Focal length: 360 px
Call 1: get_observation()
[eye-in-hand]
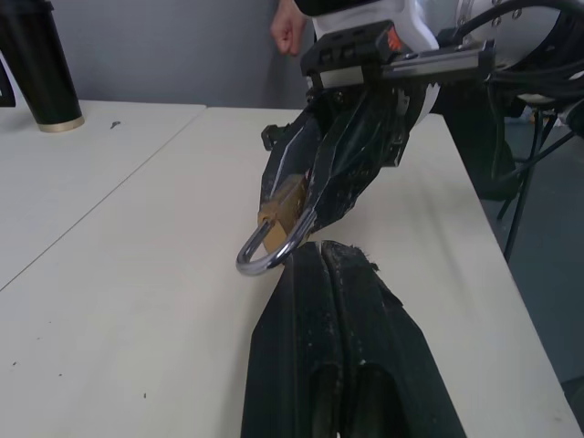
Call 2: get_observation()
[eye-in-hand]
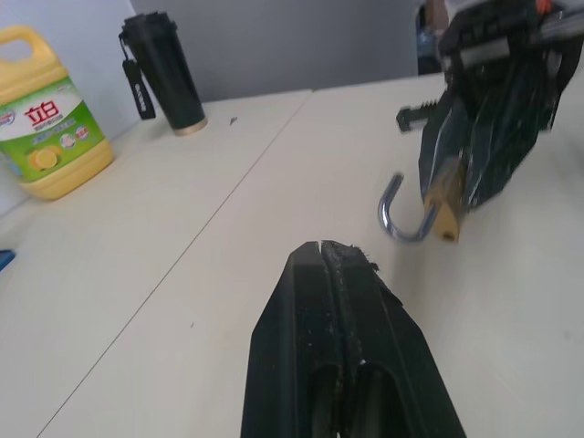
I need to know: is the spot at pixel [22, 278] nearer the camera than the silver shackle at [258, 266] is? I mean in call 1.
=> No.
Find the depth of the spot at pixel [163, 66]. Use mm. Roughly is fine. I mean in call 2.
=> Approximately 584 mm.
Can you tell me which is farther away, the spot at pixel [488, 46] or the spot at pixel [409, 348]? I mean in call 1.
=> The spot at pixel [488, 46].
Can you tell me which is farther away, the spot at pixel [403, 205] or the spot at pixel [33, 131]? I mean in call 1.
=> The spot at pixel [33, 131].
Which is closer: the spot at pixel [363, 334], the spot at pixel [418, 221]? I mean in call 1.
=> The spot at pixel [363, 334].
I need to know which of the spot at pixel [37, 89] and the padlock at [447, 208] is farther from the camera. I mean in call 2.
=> The spot at pixel [37, 89].
